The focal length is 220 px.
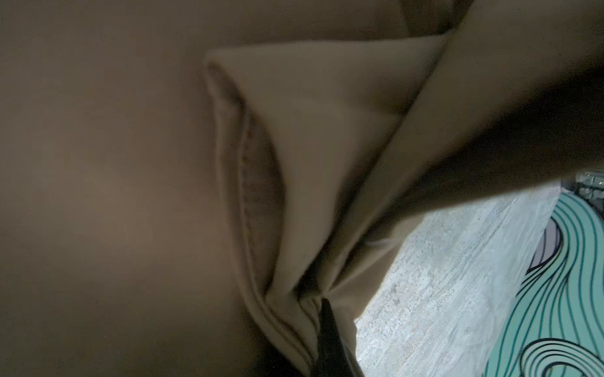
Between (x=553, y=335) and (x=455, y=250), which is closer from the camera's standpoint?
(x=455, y=250)

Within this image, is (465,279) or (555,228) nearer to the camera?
(465,279)

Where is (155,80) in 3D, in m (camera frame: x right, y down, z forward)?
(-0.034, -0.024, 0.051)

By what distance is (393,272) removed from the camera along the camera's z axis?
142mm

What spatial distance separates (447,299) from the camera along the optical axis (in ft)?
0.678

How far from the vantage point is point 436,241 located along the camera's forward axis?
16.5cm

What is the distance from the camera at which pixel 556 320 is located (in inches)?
13.60

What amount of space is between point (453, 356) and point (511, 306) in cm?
22.3

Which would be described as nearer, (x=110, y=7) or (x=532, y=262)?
(x=110, y=7)

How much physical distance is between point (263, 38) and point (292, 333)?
8.7 cm

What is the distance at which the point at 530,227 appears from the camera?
0.318 metres

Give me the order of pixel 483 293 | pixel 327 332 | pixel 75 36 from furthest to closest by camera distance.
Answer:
pixel 483 293, pixel 327 332, pixel 75 36

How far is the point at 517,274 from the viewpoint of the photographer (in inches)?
13.71

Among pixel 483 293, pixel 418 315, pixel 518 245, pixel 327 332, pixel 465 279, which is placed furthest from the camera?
pixel 518 245

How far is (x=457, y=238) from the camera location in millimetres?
185

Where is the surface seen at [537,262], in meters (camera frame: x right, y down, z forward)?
(0.415, 0.122, 0.377)

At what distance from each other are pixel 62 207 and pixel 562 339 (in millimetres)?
586

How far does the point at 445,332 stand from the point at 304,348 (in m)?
0.230

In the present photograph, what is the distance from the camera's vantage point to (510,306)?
377 millimetres

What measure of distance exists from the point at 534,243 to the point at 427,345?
0.312 meters

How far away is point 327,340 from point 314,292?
18 mm

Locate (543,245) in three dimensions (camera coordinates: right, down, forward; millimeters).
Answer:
(427, 95, 378)

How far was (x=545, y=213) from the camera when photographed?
34.8cm
